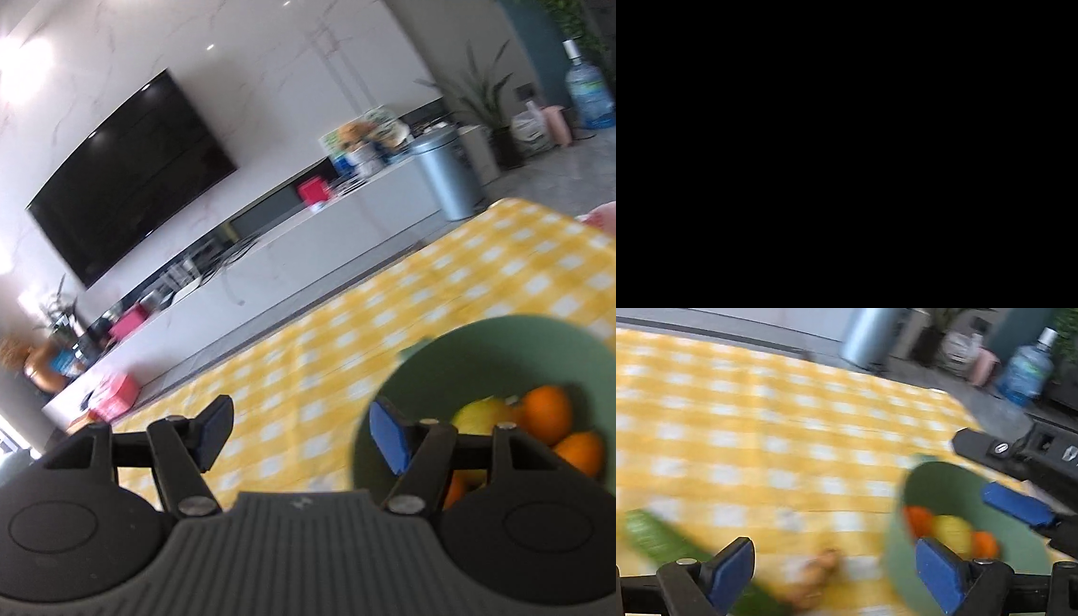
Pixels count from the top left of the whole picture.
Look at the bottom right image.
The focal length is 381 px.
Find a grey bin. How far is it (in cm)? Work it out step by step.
Location: (873, 327)
Edges: (853, 313), (899, 335)
Size in the image = √((899 - 853)² + (335 - 313)²) = 51 px
True size ≈ 23.0 cm
Distance from the camera = focal length × true size / size in the image = 381 × 23.0 / 51 = 171.8 cm
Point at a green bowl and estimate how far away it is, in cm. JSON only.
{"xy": [903, 546], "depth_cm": 29.7}
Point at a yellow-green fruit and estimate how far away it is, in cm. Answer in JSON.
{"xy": [952, 528], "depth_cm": 35.5}
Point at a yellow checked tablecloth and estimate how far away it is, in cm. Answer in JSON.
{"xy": [681, 440], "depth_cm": 38.2}
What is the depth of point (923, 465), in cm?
37.5
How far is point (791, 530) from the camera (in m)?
0.351
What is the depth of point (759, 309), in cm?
163.8
